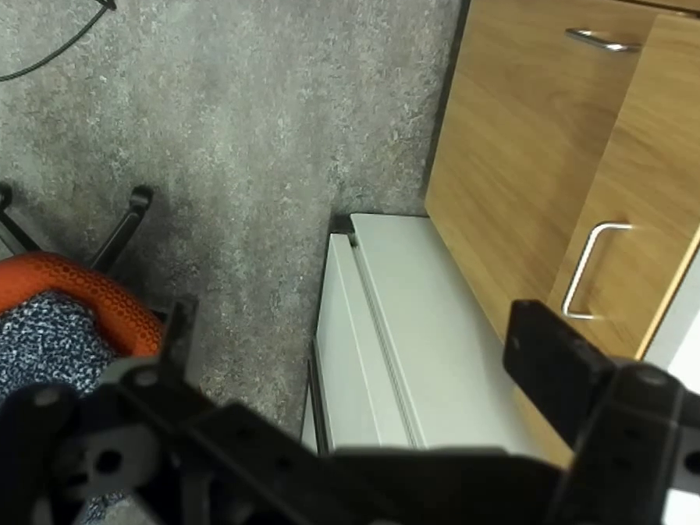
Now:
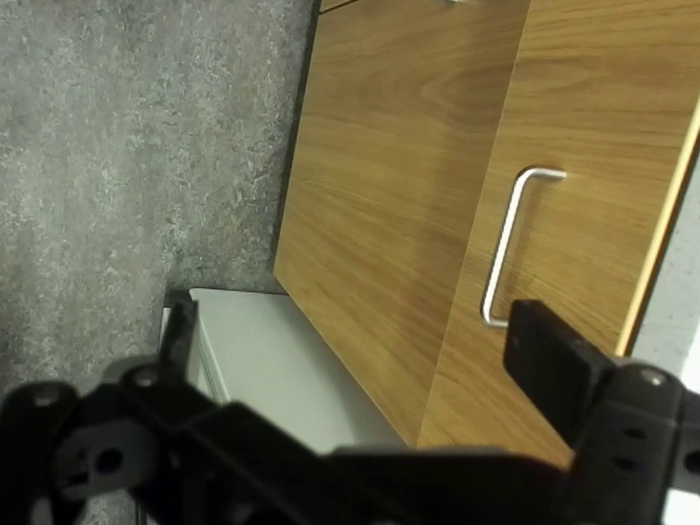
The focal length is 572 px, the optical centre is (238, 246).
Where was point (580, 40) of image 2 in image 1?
[654, 133]
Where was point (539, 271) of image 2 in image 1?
[606, 284]
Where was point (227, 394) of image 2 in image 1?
[383, 314]
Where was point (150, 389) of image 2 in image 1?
on the gripper
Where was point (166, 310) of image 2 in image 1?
[331, 229]
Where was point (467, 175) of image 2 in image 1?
[577, 191]
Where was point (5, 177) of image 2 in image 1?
[203, 129]
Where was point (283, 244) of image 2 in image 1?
[433, 183]
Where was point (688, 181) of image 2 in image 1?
[695, 260]
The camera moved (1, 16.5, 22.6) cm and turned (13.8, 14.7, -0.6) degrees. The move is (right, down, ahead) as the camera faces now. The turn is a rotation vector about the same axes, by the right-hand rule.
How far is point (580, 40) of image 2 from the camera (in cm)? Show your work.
Match in image 1: (654, 133)
Lens distortion: small
With the camera's turn undone = (654, 133) rotated by (-13.8, -14.7, 0.6) degrees = (457, 281)
Disparity in y = 281 − 40 = 241 px
Pixels from centre = 281 − 246 = 35 px
Depth = (focal length × move down − pixels from centre × move ahead) / disparity = (572 × 16.5 − 35 × 22.6) / 241 = (9438 − 791) / 241 = 8647 / 241 = 35.9 cm
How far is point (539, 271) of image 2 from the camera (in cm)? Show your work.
Match in image 1: (606, 284)
Lens distortion: small
With the camera's turn undone = (606, 284) rotated by (-13.8, -14.7, 0.6) degrees = (434, 418)
Disparity in y = 418 − 271 = 147 px
Pixels from centre = 418 − 246 = 172 px
Depth = (focal length × move down − pixels from centre × move ahead) / disparity = (572 × 16.5 − 172 × 22.6) / 147 = (9438 − 3887.2) / 147 = 5550.8 / 147 = 37.8 cm
